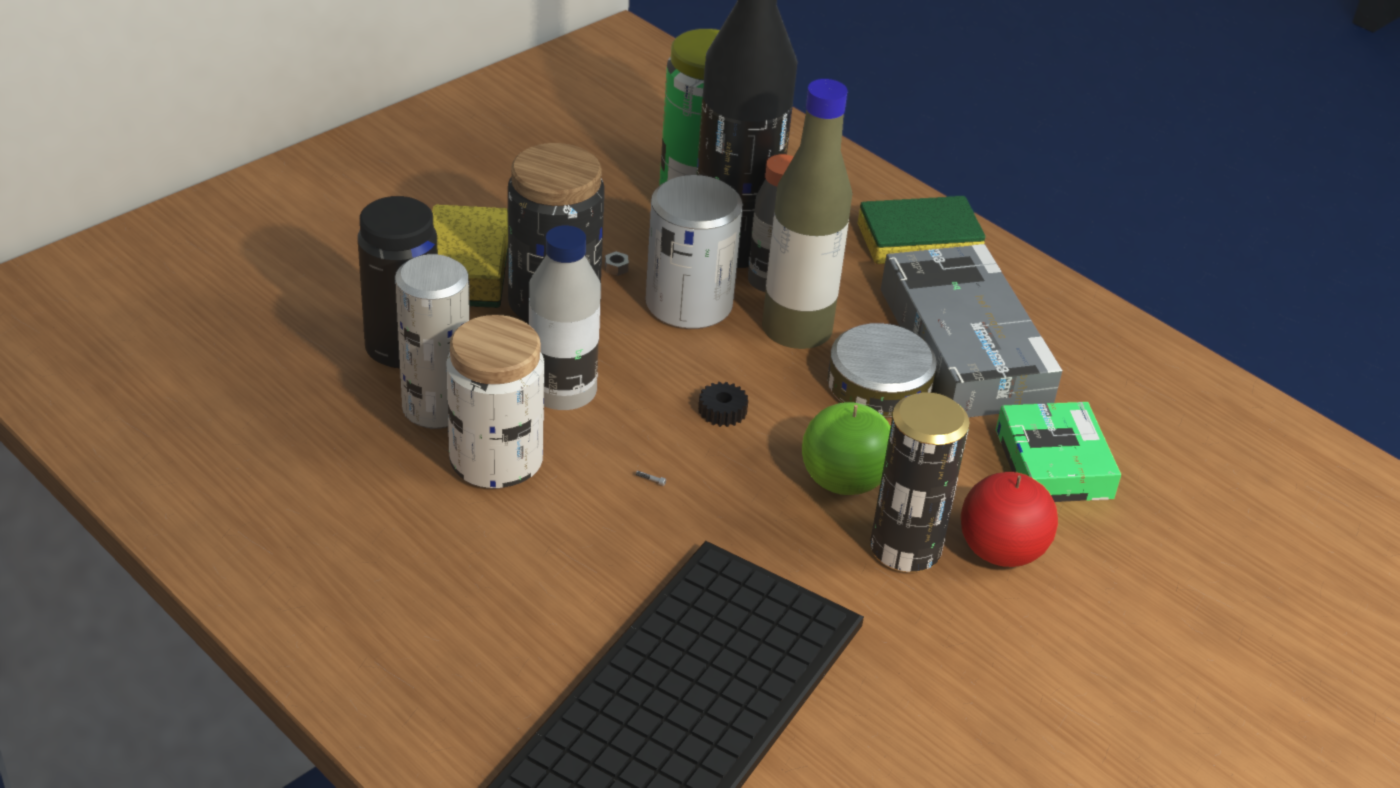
[request] distance camera the box at (x=971, y=328)
Options: 1.49 metres | 2.90 metres | 5.61 metres
[reply] 1.49 metres
[request] Distance of the box at (x=971, y=328) relative to the jar at (x=495, y=401)?
Options: 0.25 metres | 0.42 metres | 0.16 metres | 0.68 metres
[reply] 0.42 metres
[request] The can at (x=428, y=333) and the point at (x=905, y=188): distance?
Options: 1.18 metres | 0.55 metres
[reply] 0.55 metres
